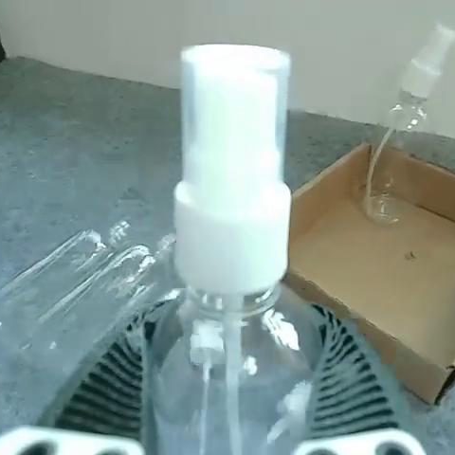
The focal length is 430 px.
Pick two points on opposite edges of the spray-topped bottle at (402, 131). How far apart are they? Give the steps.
Actual span ≈ 13.7 cm
Edges: (379, 222), (425, 44)
Span in the image = √((425 − 379)² + (222 − 44)²) = 184 px
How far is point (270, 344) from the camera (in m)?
0.102
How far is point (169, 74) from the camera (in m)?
0.554
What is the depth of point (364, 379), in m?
0.089
